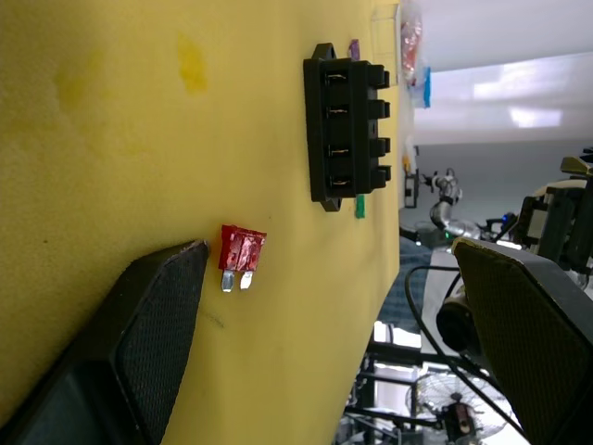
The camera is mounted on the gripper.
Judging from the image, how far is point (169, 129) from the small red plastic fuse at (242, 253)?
Approximately 40 mm.
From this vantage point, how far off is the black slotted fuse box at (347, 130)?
Looks like 169 mm.
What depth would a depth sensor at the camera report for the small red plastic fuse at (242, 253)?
I'd estimate 105 mm.
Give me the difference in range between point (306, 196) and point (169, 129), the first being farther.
About 87 mm further away.
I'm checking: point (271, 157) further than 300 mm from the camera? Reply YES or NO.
NO
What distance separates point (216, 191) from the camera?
103 mm from the camera.
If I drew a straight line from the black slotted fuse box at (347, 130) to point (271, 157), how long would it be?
I'd say 51 mm.
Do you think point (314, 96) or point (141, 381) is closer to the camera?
That's point (141, 381).
